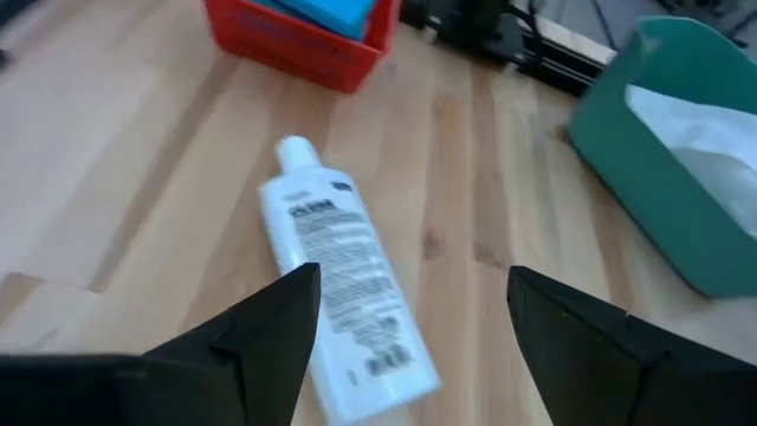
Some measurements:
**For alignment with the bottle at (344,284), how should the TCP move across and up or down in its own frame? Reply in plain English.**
The sideways and vertical offset from the gripper's axis to the bottle at (344,284) is 30mm left and 55mm down.

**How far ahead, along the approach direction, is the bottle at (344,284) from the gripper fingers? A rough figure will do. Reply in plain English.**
In the gripper's forward direction, the gap from the tips to the bottle at (344,284) measures 91mm.

